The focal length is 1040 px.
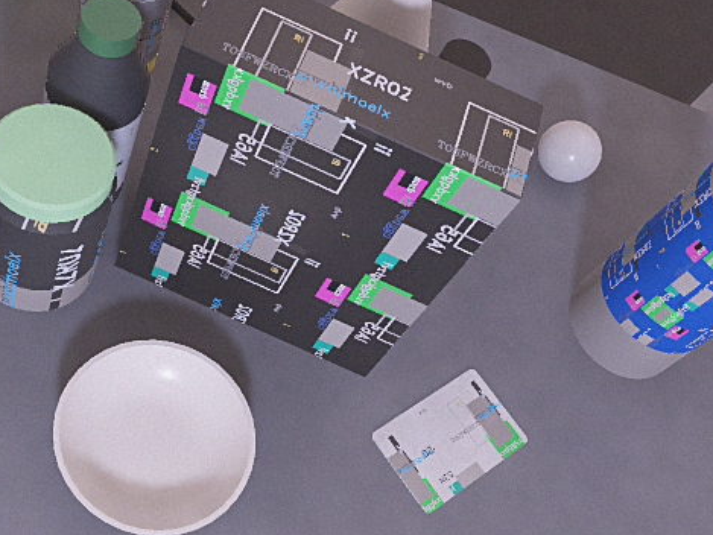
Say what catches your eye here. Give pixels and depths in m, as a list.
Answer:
- bowl (154,438): 0.554 m
- box (320,172): 0.481 m
- card (449,440): 0.620 m

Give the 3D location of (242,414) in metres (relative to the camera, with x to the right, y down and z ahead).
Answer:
(-0.061, 0.079, 0.559)

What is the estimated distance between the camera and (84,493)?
513 millimetres

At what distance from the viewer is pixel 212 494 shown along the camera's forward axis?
54.2 cm

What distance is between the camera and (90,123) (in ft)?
1.670

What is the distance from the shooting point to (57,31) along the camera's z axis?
66.8 centimetres

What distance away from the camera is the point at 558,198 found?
2.444 ft

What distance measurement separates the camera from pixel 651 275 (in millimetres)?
621

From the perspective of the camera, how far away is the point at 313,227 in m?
0.516

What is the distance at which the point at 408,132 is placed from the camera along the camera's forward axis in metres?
0.456
